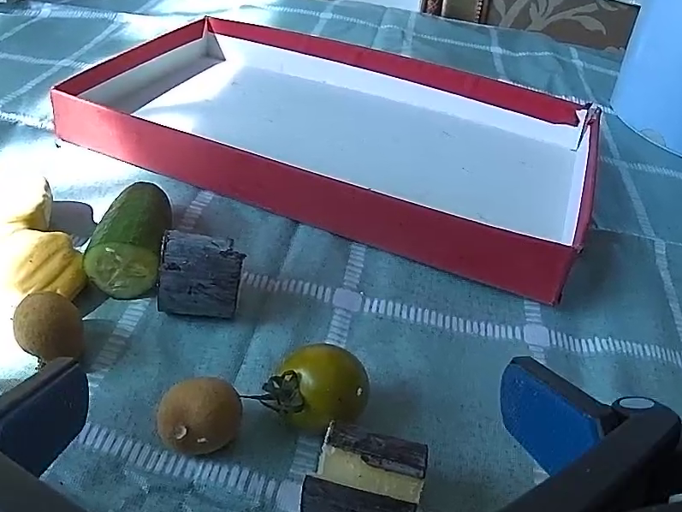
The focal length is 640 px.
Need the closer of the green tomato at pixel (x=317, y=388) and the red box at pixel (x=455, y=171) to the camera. It looks like the green tomato is nearer.
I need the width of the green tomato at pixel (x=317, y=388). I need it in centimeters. I'd estimate 3.3 centimeters.
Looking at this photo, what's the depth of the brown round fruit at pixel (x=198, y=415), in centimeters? It's 20.5 centimeters away.
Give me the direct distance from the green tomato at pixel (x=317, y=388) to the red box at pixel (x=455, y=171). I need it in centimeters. Approximately 22.0 centimeters.
